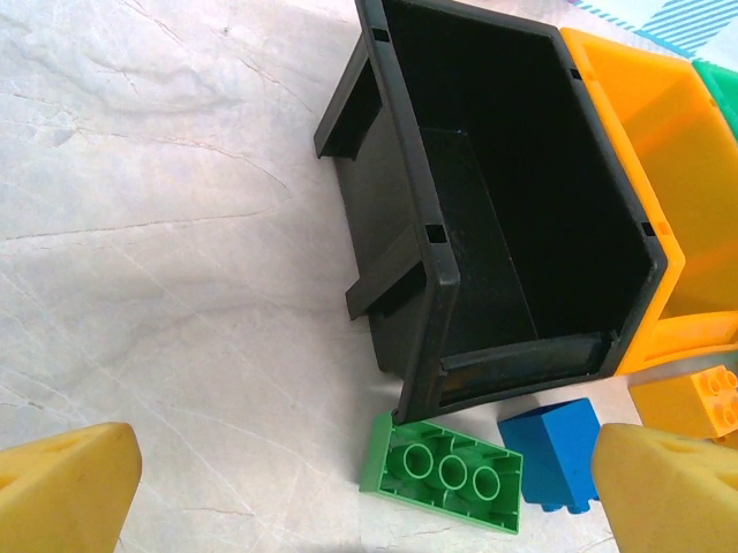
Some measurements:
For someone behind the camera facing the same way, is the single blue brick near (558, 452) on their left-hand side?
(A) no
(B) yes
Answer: A
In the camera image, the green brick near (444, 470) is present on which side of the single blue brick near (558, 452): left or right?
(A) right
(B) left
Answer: B
